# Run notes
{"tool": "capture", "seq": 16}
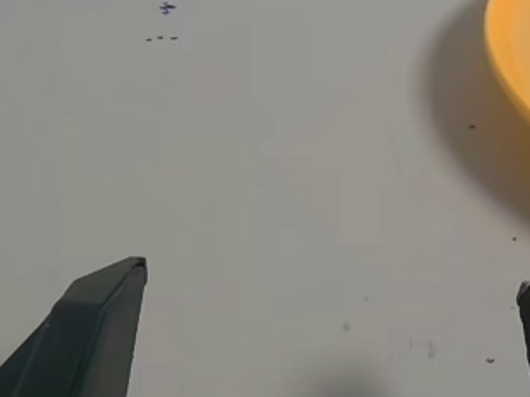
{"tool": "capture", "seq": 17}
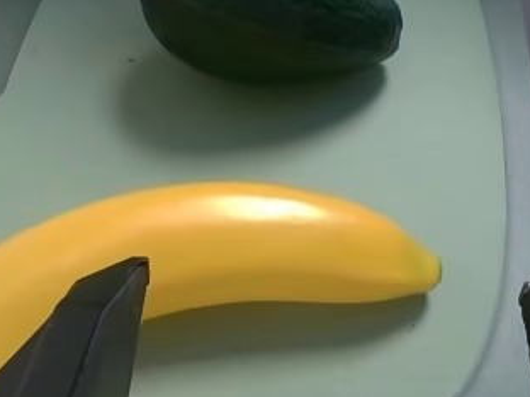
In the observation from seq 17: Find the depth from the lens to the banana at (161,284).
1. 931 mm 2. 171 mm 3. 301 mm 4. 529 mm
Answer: 2
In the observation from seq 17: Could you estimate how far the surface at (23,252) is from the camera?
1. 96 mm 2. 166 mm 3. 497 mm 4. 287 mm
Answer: 2
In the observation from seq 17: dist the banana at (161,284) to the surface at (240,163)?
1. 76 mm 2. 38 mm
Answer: 1
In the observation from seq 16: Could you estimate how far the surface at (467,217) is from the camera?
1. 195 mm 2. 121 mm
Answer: 1
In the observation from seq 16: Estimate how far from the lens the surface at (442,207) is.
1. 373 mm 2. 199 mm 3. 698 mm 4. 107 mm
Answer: 2
